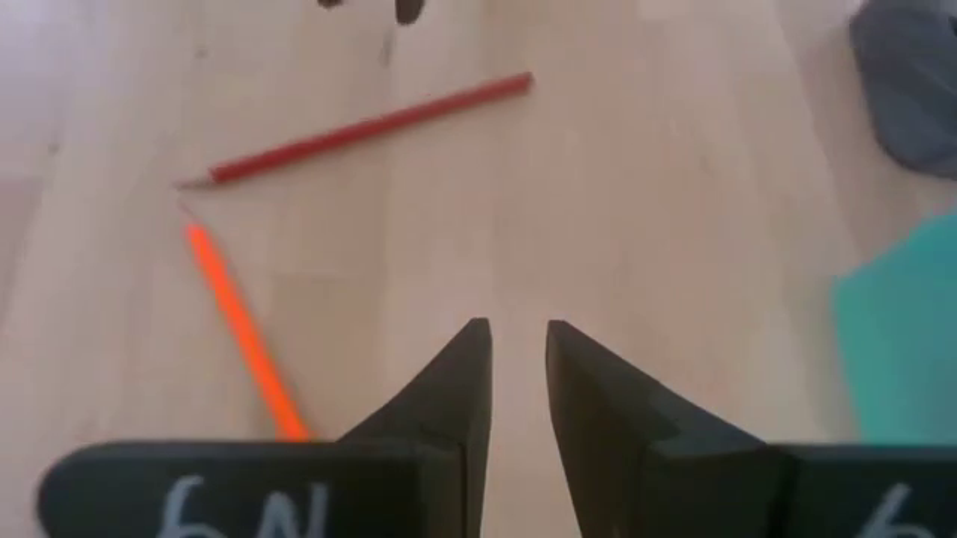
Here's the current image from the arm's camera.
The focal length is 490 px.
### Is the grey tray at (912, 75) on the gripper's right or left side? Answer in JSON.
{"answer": "right"}

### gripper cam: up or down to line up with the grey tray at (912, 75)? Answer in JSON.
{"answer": "up"}

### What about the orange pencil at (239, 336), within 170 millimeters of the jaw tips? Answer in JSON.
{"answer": true}

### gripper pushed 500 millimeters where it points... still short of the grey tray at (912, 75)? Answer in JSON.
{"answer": false}

